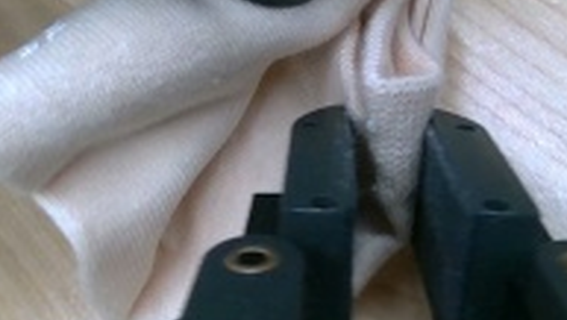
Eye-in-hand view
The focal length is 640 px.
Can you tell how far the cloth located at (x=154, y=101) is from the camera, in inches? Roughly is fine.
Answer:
About 3 inches.
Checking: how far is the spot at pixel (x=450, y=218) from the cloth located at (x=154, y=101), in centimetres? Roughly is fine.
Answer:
About 4 centimetres.
